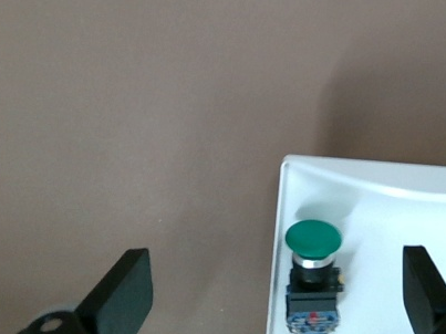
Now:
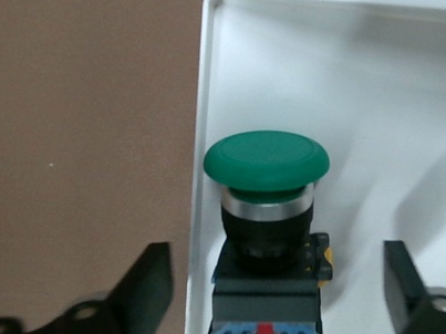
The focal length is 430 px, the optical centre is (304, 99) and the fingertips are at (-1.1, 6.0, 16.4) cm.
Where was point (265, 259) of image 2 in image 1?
[313, 283]
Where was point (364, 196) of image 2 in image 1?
[357, 248]
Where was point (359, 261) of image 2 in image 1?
[355, 279]
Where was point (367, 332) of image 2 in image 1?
[358, 310]
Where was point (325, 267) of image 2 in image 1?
[339, 285]
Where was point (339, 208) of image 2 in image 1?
[344, 254]
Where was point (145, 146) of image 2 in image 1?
[226, 207]
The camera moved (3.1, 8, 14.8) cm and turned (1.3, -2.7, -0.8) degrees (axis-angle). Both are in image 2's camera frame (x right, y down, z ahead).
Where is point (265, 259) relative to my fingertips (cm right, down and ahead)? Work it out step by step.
In image 1: (313, 283)
Lens distortion: small
Without the rotation = (313, 283) rotated by (-1.3, 2.7, 0.8) degrees = (331, 295)
Parallax in x = 331 - 265 = 66 px
Pixels from centre = 331 - 304 = 27 px
Depth = (focal length * move right - pixels from centre * move ahead) / parallax = (430 * 3.1 - 27 * 14.8) / 66 = (1333 - 399.6) / 66 = 933.4 / 66 = 14.1 cm
Right of the camera = (x - centre x) * depth / focal length = (265 - 304) * 14.1 / 430 = -1.3 cm
Down from the camera = (y - centre y) * depth / focal length = (259 - 99) * 14.1 / 430 = 5.2 cm
From the fingertips = (right, down, depth) - fingertips = (-1.3, 5.2, 14.1) - (-1.1, 6.0, 16.4) = (-0.2, -0.8, -2.3) cm
If I closed now, would that point be between the fingertips? yes
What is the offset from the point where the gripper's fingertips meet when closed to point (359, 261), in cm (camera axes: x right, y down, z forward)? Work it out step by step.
In image 1: (355, 279)
Lens distortion: small
Without the rotation = (355, 279) rotated by (-1.3, 2.7, 0.8) degrees = (374, 293)
Parallax in y = 293 - 261 = 32 px
Pixels from centre = 293 - 99 = 194 px
Depth = (focal length * move down - pixels from centre * move ahead) / parallax = (430 * 8 - 194 * 14.8) / 32 = (3440 - 2871.2) / 32 = 568.8 / 32 = 17.8 cm
Right of the camera = (x - centre x) * depth / focal length = (359 - 304) * 17.8 / 430 = 2.3 cm
Down from the camera = (y - centre y) * depth / focal length = (261 - 99) * 17.8 / 430 = 6.7 cm
From the fingertips = (right, down, depth) - fingertips = (2.3, 6.7, 17.8) - (-1.1, 6.0, 16.4) = (3.4, 0.7, 1.4) cm
If I closed now, would that point be between the fingertips? maybe
